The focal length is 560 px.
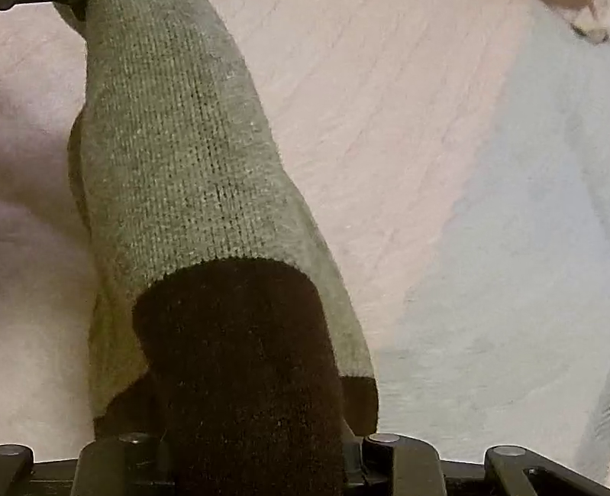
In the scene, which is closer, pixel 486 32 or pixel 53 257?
pixel 53 257

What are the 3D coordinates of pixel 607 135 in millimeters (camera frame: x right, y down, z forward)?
(376, -140, 628)

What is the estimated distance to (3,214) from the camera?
381 millimetres

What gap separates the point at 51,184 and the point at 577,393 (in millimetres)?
488

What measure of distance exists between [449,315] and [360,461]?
38.7 centimetres

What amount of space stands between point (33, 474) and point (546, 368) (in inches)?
18.94

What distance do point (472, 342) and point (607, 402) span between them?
0.559ft

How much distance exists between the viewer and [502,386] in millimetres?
455

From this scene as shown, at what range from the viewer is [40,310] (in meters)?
0.36

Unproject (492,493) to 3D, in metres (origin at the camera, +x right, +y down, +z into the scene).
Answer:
(0.031, 0.039, 0.083)

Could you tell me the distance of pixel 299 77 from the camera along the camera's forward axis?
523 mm

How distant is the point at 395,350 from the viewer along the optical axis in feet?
1.44

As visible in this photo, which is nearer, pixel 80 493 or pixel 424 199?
pixel 80 493

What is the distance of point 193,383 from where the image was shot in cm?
9.0

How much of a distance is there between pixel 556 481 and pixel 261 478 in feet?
0.16

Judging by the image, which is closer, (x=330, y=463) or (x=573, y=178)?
(x=330, y=463)

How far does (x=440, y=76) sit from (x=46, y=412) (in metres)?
0.49

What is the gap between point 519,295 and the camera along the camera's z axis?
0.50 metres

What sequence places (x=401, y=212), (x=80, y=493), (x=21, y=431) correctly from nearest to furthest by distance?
1. (x=80, y=493)
2. (x=21, y=431)
3. (x=401, y=212)

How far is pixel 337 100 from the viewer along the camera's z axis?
523 mm

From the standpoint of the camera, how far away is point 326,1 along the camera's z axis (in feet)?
1.88

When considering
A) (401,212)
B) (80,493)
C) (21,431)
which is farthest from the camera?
(401,212)

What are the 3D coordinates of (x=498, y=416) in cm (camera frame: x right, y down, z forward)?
(16.4, 13.8, 44.4)
